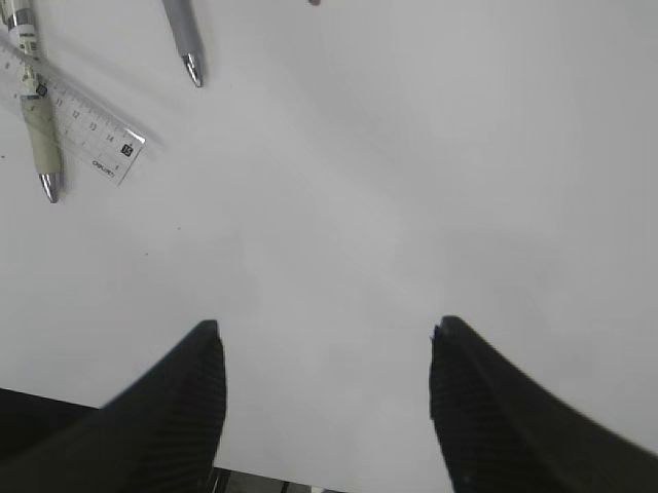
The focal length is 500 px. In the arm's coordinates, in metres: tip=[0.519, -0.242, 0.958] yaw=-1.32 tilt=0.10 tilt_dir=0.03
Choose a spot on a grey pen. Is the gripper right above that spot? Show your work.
Grey pen: pixel (190, 40)
Spot straight below the gripper: (313, 175)
Offset right in the picture ~ -0.060 m
Offset up in the picture ~ 0.069 m
Picture right, in the arm's axes = (cos(yaw), sin(yaw)) = (cos(-1.32), sin(-1.32)) = (0.248, -0.969)
Picture up, in the arm's axes = (-sin(yaw), cos(yaw)) = (0.969, 0.248)
Move = offset right * picture right + offset up * picture up = -0.060 * (0.248, -0.969) + 0.069 * (0.969, 0.248) = (0.052, 0.075) m
New position = tip + move = (0.519, -0.242) + (0.052, 0.075) = (0.571, -0.167) m
Distance to move = sqrt(0.052**2 + 0.075**2) = 0.091 m
Lined up (within 0.02 m)? 0.091 >= 0.02, so no
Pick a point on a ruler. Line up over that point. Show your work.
Ruler: pixel (93, 134)
Spot straight below the gripper: (313, 175)
Offset right in the picture ~ -0.109 m
Offset up in the picture ~ 0.024 m
Picture right, in the arm's axes = (cos(yaw), sin(yaw)) = (cos(-1.32), sin(-1.32)) = (0.248, -0.969)
Picture up, in the arm's axes = (-sin(yaw), cos(yaw)) = (0.969, 0.248)
Move = offset right * picture right + offset up * picture up = -0.109 * (0.248, -0.969) + 0.024 * (0.969, 0.248) = (-0.004, 0.112) m
New position = tip + move = (0.519, -0.242) + (-0.004, 0.112) = (0.515, -0.130) m
Distance to move = sqrt((-0.004)**2 + 0.112**2) = 0.112 m
Already lined up (within 0.02 m)? 0.112 >= 0.02, so no
